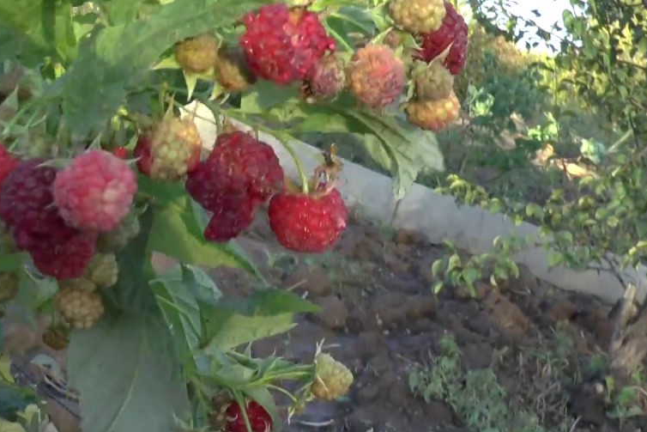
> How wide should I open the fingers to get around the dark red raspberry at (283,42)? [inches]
0.8 in wide.
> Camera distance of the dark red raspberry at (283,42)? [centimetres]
Estimated at 33.3 cm.
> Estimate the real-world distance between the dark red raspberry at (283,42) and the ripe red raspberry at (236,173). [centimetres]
About 3.5 cm apart.
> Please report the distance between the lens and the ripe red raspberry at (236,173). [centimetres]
Its depth is about 34.9 cm.
